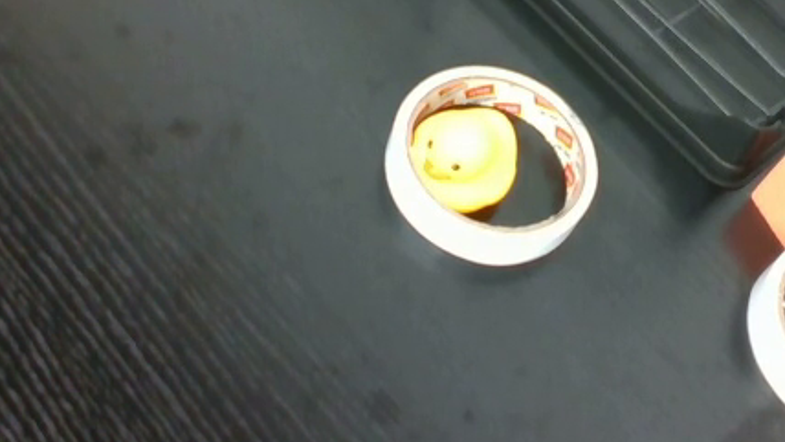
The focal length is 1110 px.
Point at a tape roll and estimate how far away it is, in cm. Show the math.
Location: (512, 92)
Edge pixels: (394, 118), (584, 213)
Size in the image = √((584 - 394)² + (213 - 118)²) = 212 px
Actual size ≈ 9.1 cm
Depth = focal length × actual size / size in the image = 1110 × 9.1 / 212 = 47.6 cm
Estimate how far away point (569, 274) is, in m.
0.483
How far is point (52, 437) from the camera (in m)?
0.382
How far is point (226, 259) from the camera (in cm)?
43.7
